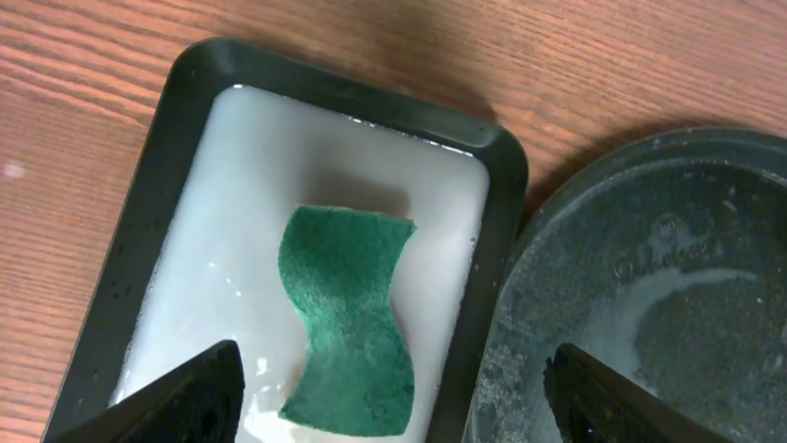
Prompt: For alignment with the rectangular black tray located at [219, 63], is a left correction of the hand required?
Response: yes

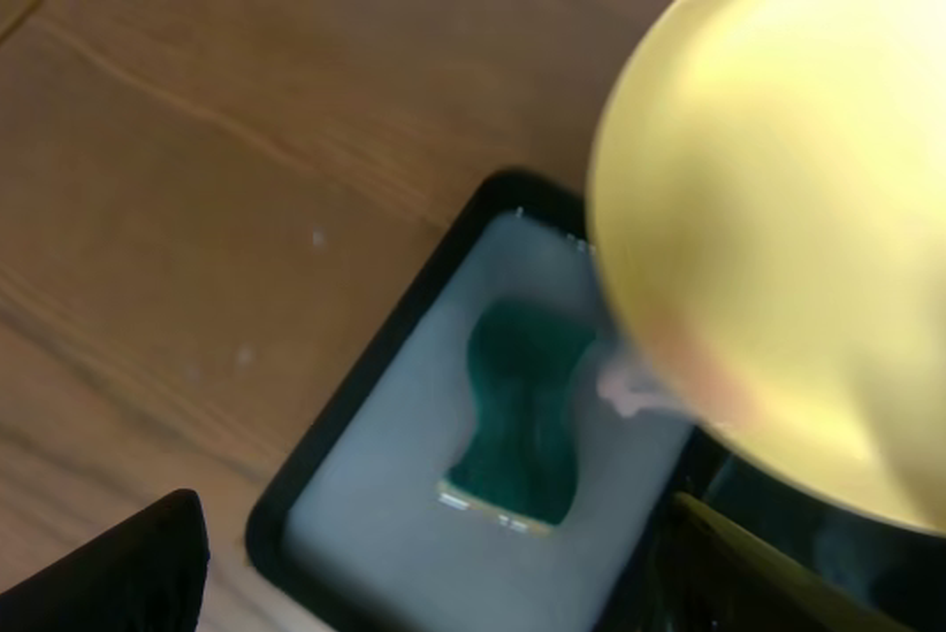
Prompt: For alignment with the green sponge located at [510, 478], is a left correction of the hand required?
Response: no

